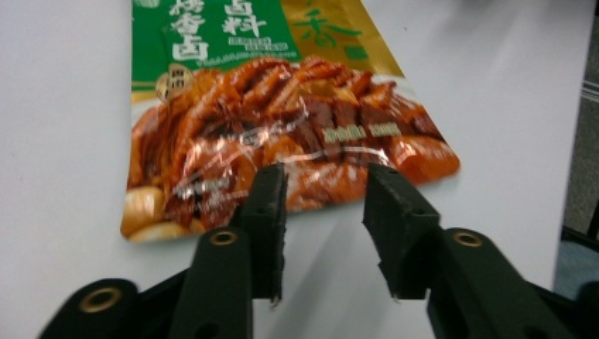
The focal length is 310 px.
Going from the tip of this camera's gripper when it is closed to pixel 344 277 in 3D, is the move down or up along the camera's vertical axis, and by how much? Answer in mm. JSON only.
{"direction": "down", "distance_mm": 40}

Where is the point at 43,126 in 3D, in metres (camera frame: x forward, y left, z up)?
(0.182, 0.153, 0.026)

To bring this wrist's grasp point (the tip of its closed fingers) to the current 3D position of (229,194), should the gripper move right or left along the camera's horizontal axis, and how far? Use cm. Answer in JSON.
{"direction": "left", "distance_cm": 4.2}

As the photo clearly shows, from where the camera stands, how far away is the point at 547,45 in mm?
207

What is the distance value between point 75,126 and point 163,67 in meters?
0.063

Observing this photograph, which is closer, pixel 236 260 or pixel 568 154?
pixel 236 260

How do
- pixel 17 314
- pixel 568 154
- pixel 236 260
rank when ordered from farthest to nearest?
pixel 568 154
pixel 17 314
pixel 236 260

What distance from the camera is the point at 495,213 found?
0.148 metres

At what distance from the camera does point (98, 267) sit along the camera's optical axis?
140 millimetres

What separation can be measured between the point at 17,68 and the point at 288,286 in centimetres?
23.4

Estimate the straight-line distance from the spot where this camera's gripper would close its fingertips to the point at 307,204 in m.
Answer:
0.031

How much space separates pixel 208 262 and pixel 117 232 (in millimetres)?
111

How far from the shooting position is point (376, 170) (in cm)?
9.8

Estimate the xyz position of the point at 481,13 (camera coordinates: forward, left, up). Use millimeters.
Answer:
(226, -135, 116)

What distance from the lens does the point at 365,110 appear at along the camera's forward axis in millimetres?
170

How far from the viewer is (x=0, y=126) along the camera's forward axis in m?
0.182

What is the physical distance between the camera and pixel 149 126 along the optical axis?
0.538ft

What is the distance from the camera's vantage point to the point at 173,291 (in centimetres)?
6.6

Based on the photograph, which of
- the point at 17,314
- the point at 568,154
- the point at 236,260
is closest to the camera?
the point at 236,260

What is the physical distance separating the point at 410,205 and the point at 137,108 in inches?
6.18

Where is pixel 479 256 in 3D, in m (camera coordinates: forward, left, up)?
(0.063, -0.037, -0.018)

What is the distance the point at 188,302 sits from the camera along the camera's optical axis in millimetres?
53

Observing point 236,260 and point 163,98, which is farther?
point 163,98

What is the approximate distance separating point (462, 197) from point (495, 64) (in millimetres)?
106

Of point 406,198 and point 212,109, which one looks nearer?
point 406,198

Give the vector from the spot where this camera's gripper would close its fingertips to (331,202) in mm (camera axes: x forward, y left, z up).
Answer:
(30, -5, -8)

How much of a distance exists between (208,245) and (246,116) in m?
0.106
